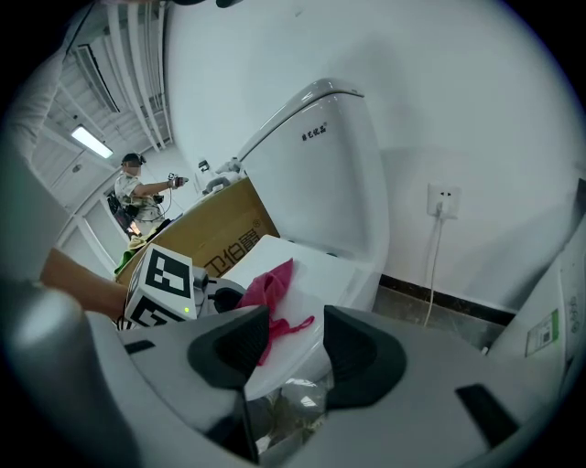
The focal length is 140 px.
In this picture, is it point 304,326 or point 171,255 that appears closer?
point 171,255

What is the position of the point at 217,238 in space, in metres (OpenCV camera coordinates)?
(-0.297, 0.005, 0.489)

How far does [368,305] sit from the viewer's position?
0.367 m

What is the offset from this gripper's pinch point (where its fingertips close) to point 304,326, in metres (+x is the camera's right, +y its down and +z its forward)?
(0.022, 0.091, 0.091)

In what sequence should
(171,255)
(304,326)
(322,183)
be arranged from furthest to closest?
(322,183) → (304,326) → (171,255)

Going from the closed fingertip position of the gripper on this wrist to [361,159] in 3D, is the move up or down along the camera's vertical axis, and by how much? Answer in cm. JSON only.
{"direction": "up", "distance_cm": 16.7}

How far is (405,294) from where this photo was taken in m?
0.499

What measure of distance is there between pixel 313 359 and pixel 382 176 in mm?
357

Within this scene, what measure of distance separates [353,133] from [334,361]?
25.0cm

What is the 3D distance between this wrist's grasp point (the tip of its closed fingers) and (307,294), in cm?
14.7

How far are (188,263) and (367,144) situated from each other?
31.7 centimetres

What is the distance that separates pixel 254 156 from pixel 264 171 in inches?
1.86

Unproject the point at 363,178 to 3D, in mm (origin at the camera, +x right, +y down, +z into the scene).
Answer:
(104, -89, 190)

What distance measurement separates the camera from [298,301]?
0.239m

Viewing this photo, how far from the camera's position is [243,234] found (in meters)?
0.554

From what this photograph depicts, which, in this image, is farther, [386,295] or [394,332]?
[386,295]

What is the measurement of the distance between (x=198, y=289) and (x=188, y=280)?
26mm

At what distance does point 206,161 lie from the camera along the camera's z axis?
1380mm

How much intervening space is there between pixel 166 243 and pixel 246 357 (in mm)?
510

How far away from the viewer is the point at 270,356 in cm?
17.9

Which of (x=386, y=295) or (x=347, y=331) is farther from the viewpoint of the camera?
(x=386, y=295)

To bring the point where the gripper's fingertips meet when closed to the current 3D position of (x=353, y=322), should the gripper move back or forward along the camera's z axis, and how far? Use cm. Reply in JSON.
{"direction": "back", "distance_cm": 3.9}

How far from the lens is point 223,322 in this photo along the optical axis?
0.061m

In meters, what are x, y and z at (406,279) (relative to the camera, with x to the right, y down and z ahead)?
(0.452, 0.173, 0.462)

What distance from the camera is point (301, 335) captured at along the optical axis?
0.618 ft

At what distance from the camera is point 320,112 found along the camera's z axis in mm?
150

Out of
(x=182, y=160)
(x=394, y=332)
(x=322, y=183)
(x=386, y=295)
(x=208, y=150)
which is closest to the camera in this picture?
(x=394, y=332)
